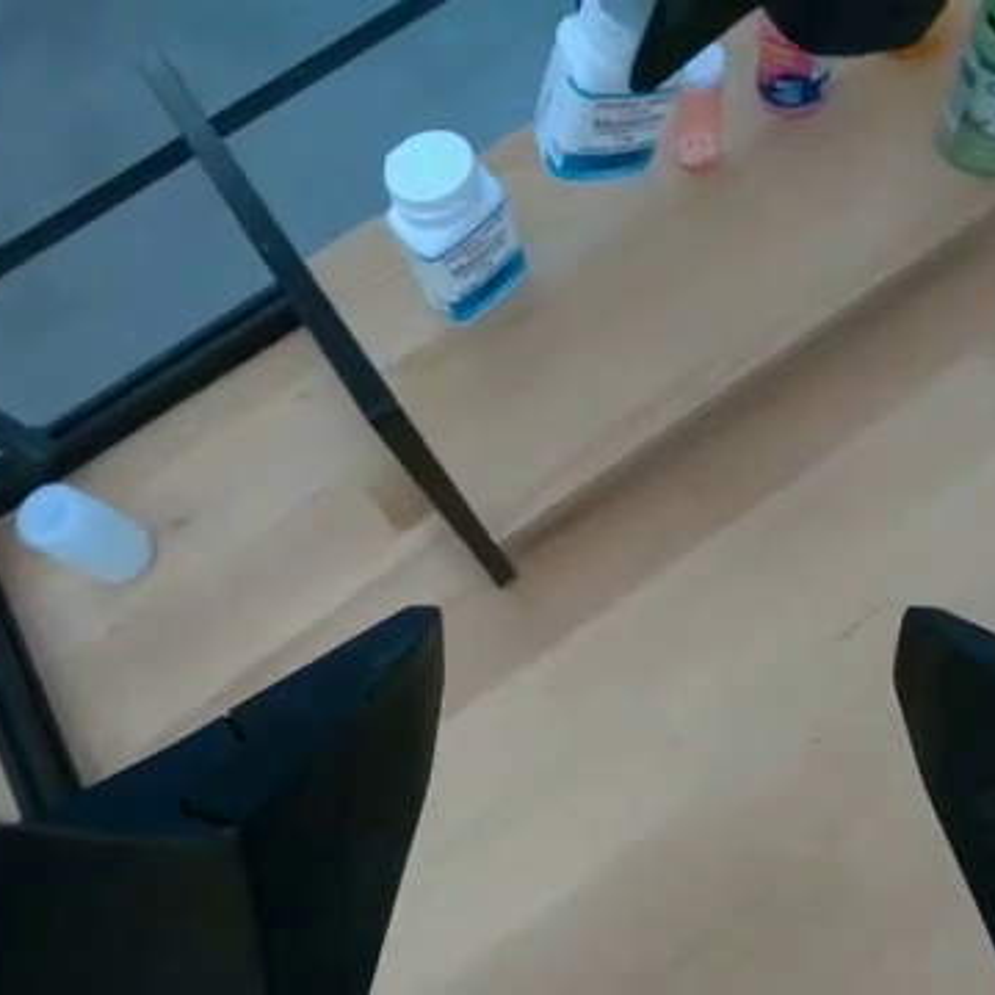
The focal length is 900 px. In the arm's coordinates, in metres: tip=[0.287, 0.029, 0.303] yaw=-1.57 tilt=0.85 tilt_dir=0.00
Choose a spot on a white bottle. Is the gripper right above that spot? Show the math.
White bottle: at (76, 529)
Spot straight below the gripper: (611, 902)
Gap right in the picture ≈ -0.252 m
Gap up in the picture ≈ 0.157 m
Picture right, in the arm's axes = (cos(yaw), sin(yaw)) = (cos(-1.57), sin(-1.57)) = (0.001, -1.000)
Picture up, in the arm's axes = (-sin(yaw), cos(yaw)) = (1.000, 0.001)
Move = gap right × picture right + gap up × picture up = -0.252 × (0.001, -1.000) + 0.157 × (1.000, 0.001) = (0.157, 0.252) m
Goal = tip + move = (0.287, 0.029) + (0.157, 0.252) = (0.444, 0.281) m
Distance to move = √(0.157² + 0.252²) = 0.297 m
Lined up (within 0.02 m)? 0.297 ≥ 0.02, so no
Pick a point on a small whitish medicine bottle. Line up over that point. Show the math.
Small whitish medicine bottle: at (451, 222)
Spot straight below the gripper: (611, 902)
Gap right in the picture ≈ -0.068 m
Gap up in the picture ≈ 0.256 m
Picture right, in the arm's axes = (cos(yaw), sin(yaw)) = (cos(-1.57), sin(-1.57)) = (0.001, -1.000)
Picture up, in the arm's axes = (-sin(yaw), cos(yaw)) = (1.000, 0.001)
Move = gap right × picture right + gap up × picture up = -0.068 × (0.001, -1.000) + 0.256 × (1.000, 0.001) = (0.256, 0.068) m
Goal = tip + move = (0.287, 0.029) + (0.256, 0.068) = (0.543, 0.097) m
Distance to move = √(0.256² + 0.068²) = 0.265 m
Lined up before moving (within 0.02 m)? 0.265 ≥ 0.02, so no
